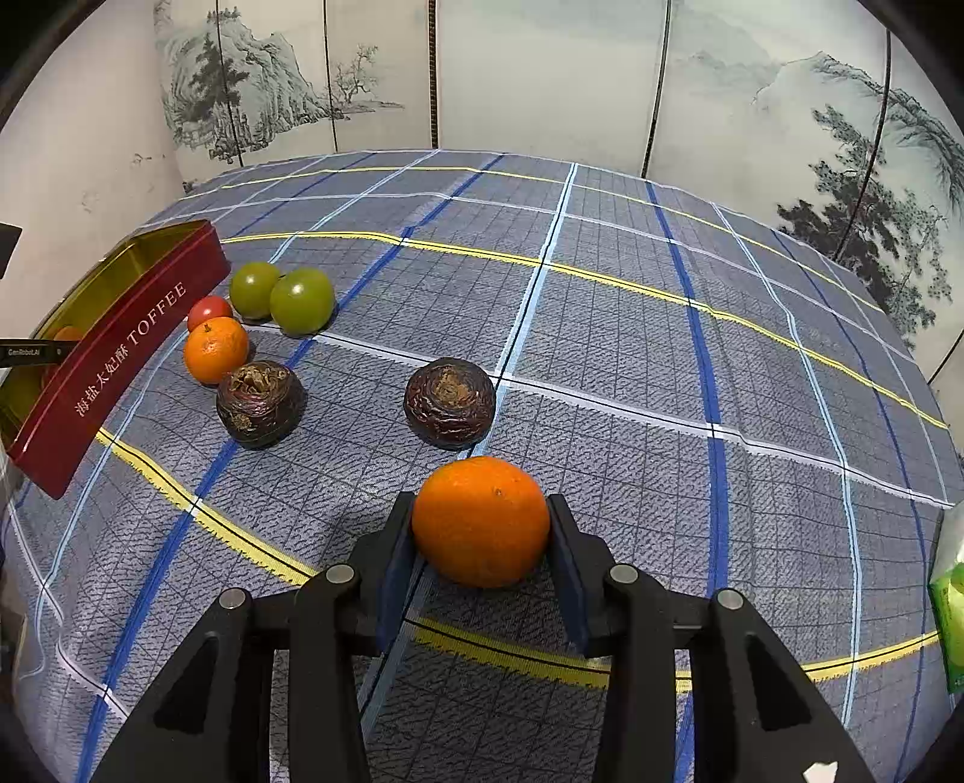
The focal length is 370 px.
Please work out how wide the dark fruit near (x=450, y=398) is. I need it in mm. Format: JSON
=> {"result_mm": 34}
Let me know the depth of the small red tomato near (x=209, y=308). I need it in mm. Format: JSON
=> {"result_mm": 168}
How much distance separates the camera from the dark fruit near (x=450, y=398)? I need it in mm. Format: JSON
=> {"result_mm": 133}
